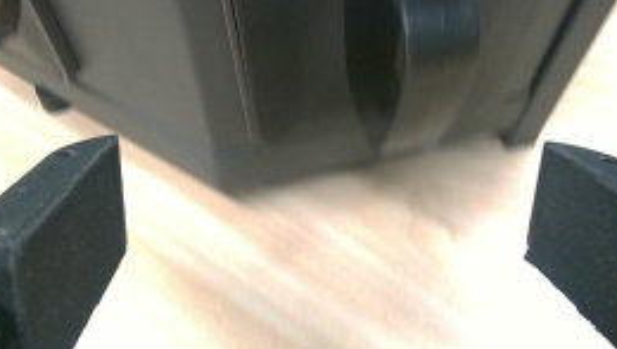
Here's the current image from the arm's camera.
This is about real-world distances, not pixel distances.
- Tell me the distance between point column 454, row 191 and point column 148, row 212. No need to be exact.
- 12 cm.
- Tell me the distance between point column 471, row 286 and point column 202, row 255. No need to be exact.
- 9 cm.
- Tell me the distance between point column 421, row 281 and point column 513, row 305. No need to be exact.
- 3 cm.
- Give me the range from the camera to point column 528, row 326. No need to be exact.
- 17 cm.
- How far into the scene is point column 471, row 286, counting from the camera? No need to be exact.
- 18 cm.
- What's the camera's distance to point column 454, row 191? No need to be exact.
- 20 cm.
